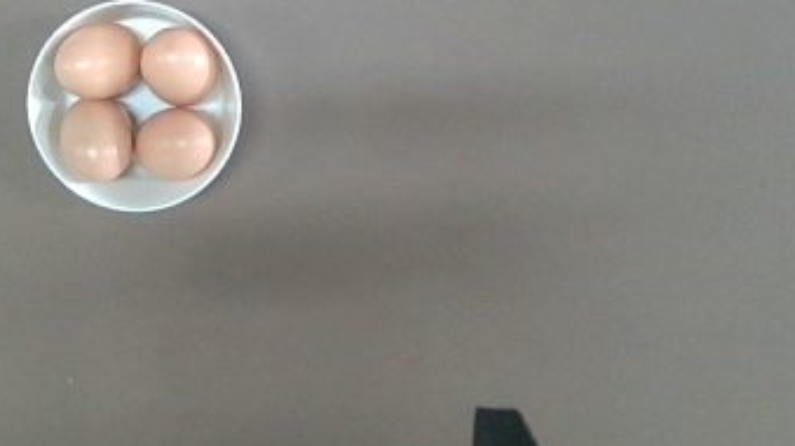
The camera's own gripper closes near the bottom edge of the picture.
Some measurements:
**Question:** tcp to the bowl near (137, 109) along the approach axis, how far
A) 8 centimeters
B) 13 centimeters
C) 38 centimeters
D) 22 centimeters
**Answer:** C

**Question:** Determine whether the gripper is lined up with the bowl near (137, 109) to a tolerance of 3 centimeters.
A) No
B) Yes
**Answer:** A

